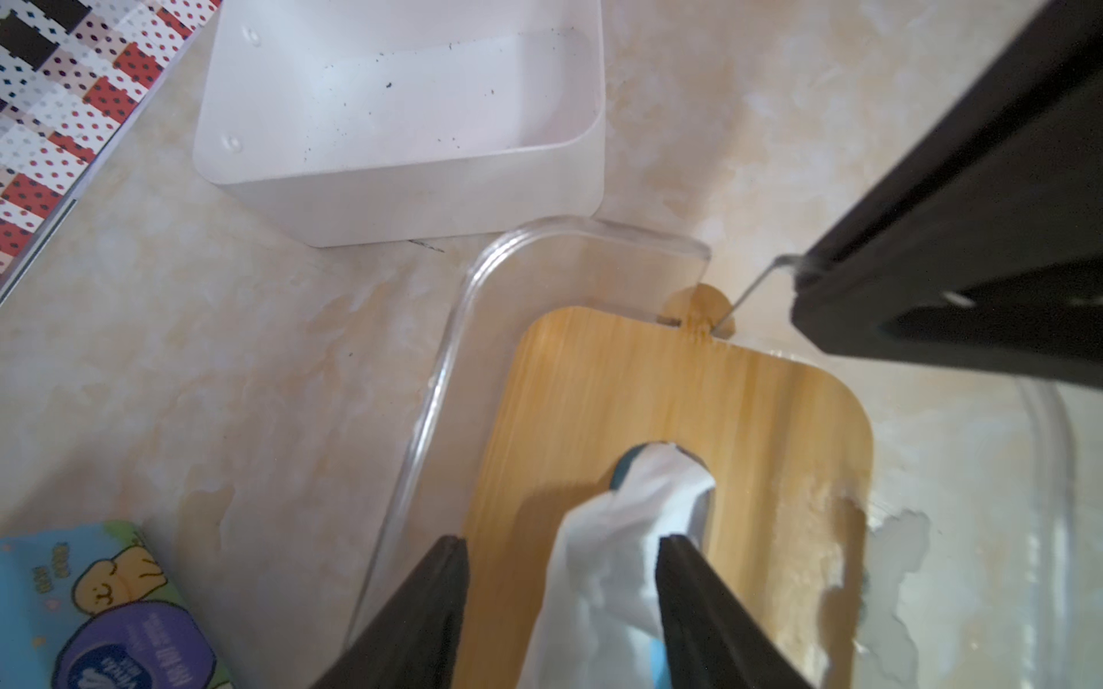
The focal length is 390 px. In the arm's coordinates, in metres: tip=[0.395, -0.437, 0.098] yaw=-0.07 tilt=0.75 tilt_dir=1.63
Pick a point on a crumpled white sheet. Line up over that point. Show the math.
Crumpled white sheet: at (621, 524)
Going straight down, the gripper lands at: (562, 550)
Offset right in the picture ~ 0.017 m
Offset up in the picture ~ 0.006 m
Picture right, in the arm's axes = (cos(yaw), sin(yaw)) = (cos(-0.07), sin(-0.07)) = (0.998, -0.070)
Picture up, in the arm's axes = (-sin(yaw), cos(yaw)) = (0.070, 0.998)
Move = offset right * picture right + offset up * picture up = 0.017 * (0.998, -0.070) + 0.006 * (0.070, 0.998) = (0.017, 0.005) m
Goal = tip + move = (0.395, -0.437) + (0.017, 0.005) = (0.412, -0.432) m
Distance to move = sqrt(0.017**2 + 0.005**2) = 0.018 m
Already lined up (within 0.02 m)? 0.018 < 0.02, so yes
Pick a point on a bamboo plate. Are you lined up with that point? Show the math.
Bamboo plate: at (745, 429)
Going straight down, the gripper lands at: (562, 550)
Offset right in the picture ~ 0.054 m
Offset up in the picture ~ 0.030 m
Picture right, in the arm's axes = (cos(yaw), sin(yaw)) = (cos(-0.07), sin(-0.07)) = (0.998, -0.070)
Picture up, in the arm's axes = (-sin(yaw), cos(yaw)) = (0.070, 0.998)
Move = offset right * picture right + offset up * picture up = 0.054 * (0.998, -0.070) + 0.030 * (0.070, 0.998) = (0.056, 0.026) m
Goal = tip + move = (0.395, -0.437) + (0.056, 0.026) = (0.451, -0.411) m
Distance to move = sqrt(0.056**2 + 0.026**2) = 0.062 m
Lined up (within 0.02 m)? 0.062 >= 0.02, so no
